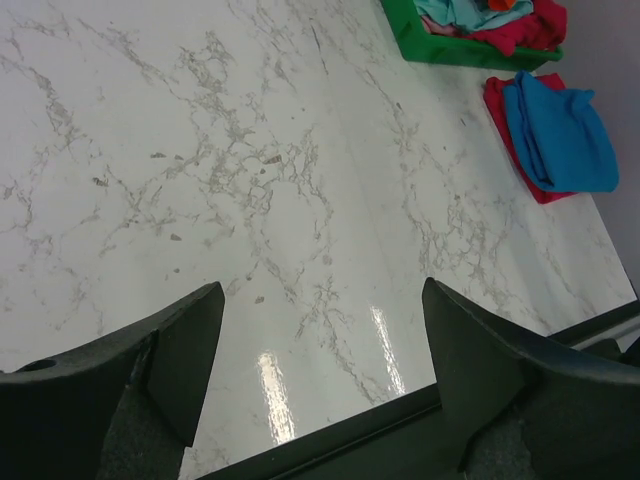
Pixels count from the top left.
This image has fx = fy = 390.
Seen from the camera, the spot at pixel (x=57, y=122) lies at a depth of 15 inches.
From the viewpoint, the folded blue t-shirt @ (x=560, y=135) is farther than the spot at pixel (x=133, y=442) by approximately 23 inches.
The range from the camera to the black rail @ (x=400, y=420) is 17 inches.
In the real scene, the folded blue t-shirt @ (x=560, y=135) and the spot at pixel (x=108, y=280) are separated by 28 inches, point to point.
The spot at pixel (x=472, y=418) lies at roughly 4 inches from the camera.
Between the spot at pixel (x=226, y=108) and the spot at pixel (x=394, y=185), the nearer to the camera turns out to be the spot at pixel (x=226, y=108).
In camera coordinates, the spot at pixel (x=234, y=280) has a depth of 16 inches.
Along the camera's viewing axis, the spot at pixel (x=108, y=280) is 14 inches out.
